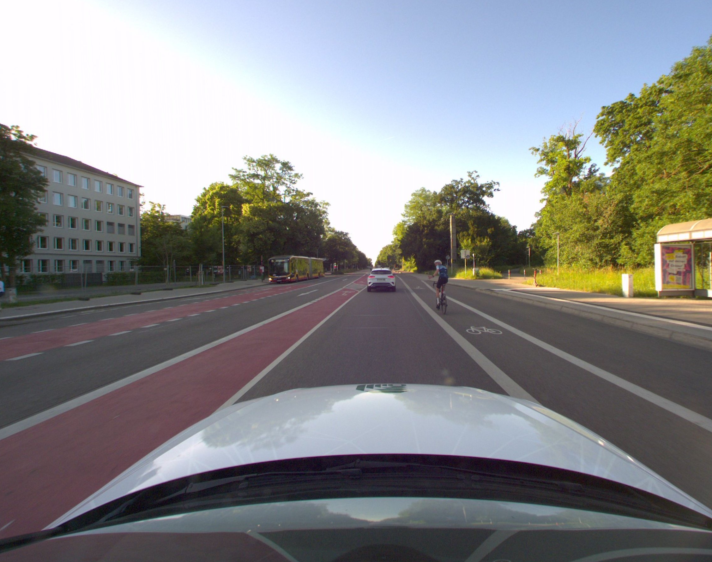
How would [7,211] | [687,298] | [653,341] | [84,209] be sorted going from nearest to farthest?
[653,341] → [687,298] → [7,211] → [84,209]

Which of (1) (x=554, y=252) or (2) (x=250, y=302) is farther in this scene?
(1) (x=554, y=252)

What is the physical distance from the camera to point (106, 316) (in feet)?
42.5

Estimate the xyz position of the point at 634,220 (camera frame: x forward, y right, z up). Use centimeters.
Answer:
(2384, 2339, 496)

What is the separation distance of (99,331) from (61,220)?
2110 inches

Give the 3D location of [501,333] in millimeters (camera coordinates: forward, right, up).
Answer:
(6845, 3357, -1179)

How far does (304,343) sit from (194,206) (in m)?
71.4

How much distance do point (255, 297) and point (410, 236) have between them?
50177 mm

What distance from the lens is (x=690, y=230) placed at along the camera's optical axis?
1012cm

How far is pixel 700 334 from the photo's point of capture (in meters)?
5.67

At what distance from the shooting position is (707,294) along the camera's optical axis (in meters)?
10.9

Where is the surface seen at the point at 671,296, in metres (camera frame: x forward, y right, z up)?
(11.84, 13.13, -0.65)

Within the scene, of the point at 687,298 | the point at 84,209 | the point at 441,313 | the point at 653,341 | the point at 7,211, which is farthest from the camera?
the point at 84,209

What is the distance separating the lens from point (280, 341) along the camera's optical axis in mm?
6613

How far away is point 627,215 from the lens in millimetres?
25440

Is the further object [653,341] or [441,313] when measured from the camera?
[441,313]

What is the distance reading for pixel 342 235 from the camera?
255 feet

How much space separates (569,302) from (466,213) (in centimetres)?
5135

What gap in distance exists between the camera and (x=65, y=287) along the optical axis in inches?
1575

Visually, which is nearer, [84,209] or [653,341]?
[653,341]

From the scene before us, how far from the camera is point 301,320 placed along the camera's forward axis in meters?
9.17

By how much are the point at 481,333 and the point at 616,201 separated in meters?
25.5

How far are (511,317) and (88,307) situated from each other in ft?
64.5
